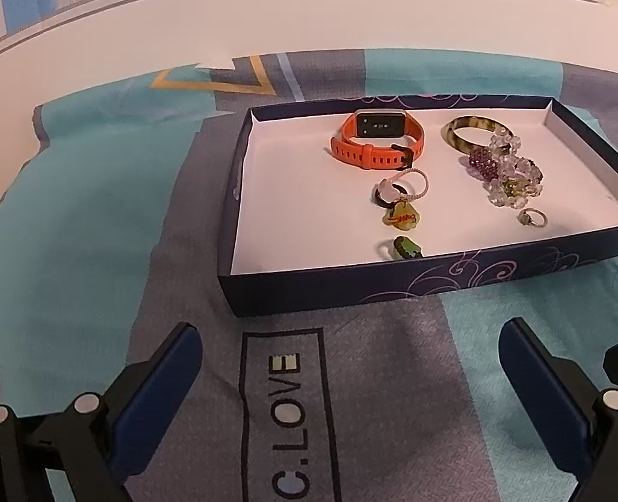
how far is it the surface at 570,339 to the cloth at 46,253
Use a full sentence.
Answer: In the real scene, the surface at 570,339 and the cloth at 46,253 are separated by 35.4 cm, point to point.
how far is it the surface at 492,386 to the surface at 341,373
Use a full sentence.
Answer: In the real scene, the surface at 492,386 and the surface at 341,373 are separated by 7.1 cm, point to point.
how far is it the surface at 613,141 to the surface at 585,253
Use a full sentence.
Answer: In the real scene, the surface at 613,141 and the surface at 585,253 are separated by 22.1 cm, point to point.
